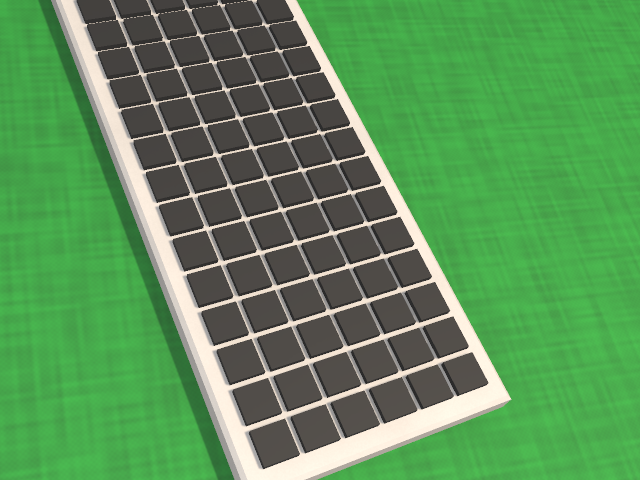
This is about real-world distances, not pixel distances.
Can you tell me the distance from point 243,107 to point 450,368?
166 millimetres

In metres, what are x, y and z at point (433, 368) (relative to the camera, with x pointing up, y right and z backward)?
(-0.058, 0.051, -0.389)

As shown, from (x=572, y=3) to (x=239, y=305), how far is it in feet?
1.084

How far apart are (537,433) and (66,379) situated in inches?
8.42

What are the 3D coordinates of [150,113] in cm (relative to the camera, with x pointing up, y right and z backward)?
(6.2, -8.3, -42.5)

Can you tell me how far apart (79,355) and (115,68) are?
149mm

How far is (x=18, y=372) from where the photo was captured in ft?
1.190

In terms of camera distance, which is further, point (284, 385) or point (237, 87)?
point (237, 87)

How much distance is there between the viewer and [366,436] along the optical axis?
36.9 cm

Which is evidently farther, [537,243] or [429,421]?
[537,243]

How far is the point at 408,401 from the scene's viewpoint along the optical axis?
0.378 metres

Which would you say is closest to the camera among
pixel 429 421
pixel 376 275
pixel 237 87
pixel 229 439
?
pixel 229 439

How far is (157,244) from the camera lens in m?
0.393

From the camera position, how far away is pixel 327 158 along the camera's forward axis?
43.6cm

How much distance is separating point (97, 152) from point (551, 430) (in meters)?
0.256

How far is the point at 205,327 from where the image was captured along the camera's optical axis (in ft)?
1.238

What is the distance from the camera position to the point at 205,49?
45.5 cm

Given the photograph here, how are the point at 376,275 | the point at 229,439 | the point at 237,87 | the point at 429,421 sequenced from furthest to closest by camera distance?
the point at 237,87
the point at 376,275
the point at 429,421
the point at 229,439

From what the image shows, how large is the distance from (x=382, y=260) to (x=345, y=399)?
7.4 cm

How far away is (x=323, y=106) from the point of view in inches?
17.85

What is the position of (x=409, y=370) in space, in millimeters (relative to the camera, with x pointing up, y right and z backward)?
(-59, 40, -389)

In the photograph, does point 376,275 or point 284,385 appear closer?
point 284,385

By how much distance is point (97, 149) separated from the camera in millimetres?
428
